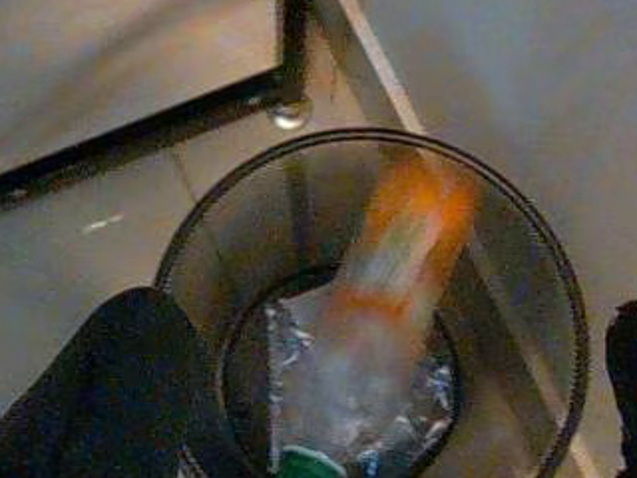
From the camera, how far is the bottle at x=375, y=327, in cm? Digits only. 59.8
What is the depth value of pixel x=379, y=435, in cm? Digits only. 61.8
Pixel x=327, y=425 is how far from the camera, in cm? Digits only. 61.1
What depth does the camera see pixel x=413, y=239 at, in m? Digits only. 0.574
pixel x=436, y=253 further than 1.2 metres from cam No.
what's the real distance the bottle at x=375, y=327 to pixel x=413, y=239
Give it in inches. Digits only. 2.9
